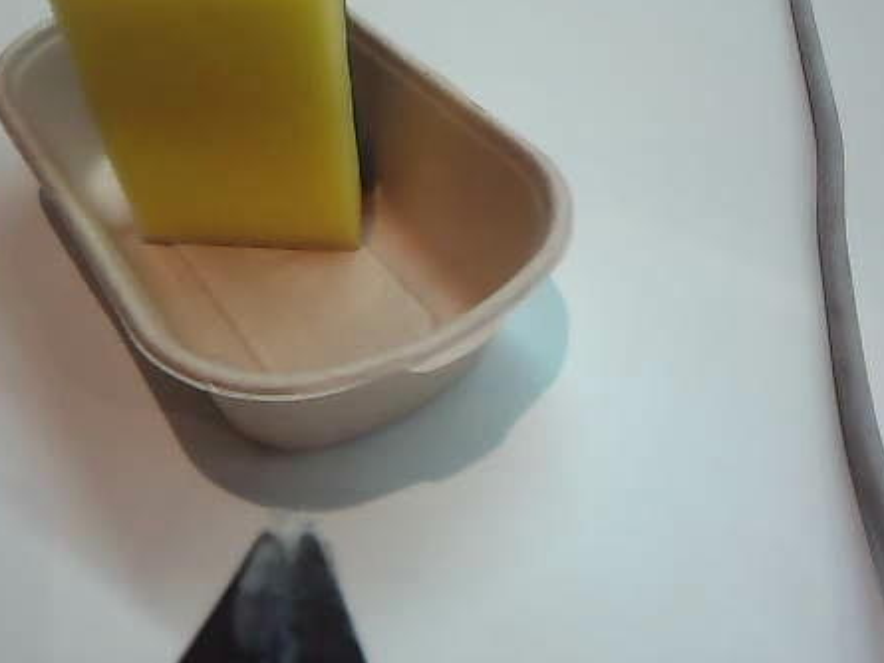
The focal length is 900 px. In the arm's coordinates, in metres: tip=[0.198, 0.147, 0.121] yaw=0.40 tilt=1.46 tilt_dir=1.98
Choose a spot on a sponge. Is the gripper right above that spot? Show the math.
Sponge: at (219, 74)
Where the gripper would land: below the picture
Gap right in the picture ≈ -0.034 m
Gap up in the picture ≈ 0.150 m
Picture right, in the arm's axes = (cos(yaw), sin(yaw)) = (cos(0.40), sin(0.40)) = (0.921, 0.389)
Picture up, in the arm's axes = (-sin(yaw), cos(yaw)) = (-0.389, 0.921)
Move = gap right · picture right + gap up · picture up = -0.034 · (0.921, 0.389) + 0.150 · (-0.389, 0.921) = (-0.090, 0.125) m
New position = tip + move = (0.198, 0.147) + (-0.090, 0.125) = (0.108, 0.272) m
Distance to move = √((-0.090)² + 0.125²) = 0.154 m
Lined up (within 0.02 m)? 0.154 ≥ 0.02, so no
